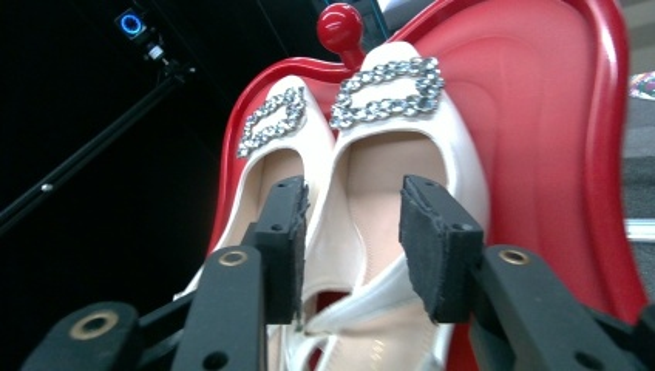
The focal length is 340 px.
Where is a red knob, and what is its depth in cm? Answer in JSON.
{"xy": [340, 27], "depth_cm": 22.7}
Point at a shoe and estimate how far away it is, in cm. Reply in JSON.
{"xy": [396, 119], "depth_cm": 16.7}
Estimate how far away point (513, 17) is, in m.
0.190
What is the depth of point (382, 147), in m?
0.183
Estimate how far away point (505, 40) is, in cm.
18.9
